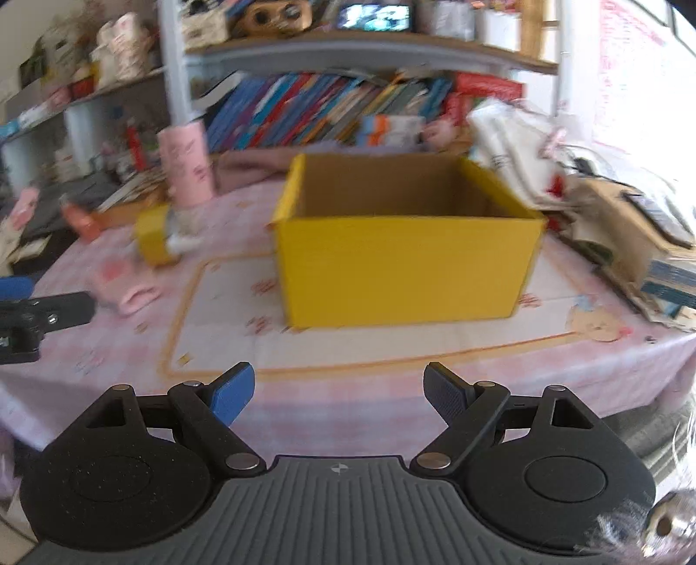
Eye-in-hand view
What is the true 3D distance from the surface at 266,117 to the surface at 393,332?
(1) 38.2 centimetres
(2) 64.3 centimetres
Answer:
2
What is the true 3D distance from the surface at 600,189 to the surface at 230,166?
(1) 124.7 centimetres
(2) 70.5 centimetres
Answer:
2
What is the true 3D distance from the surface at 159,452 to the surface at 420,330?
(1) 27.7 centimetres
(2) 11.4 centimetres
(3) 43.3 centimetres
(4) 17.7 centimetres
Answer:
1
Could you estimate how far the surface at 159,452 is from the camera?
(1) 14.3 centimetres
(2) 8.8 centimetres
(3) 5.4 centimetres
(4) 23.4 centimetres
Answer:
3
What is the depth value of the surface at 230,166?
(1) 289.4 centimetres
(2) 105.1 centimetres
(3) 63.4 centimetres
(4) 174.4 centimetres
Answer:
3
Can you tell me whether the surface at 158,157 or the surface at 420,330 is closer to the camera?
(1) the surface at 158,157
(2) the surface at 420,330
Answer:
2
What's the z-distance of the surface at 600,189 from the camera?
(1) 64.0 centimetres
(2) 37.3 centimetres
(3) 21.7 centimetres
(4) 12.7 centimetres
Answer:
2
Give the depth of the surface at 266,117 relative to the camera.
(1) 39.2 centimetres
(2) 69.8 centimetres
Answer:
2
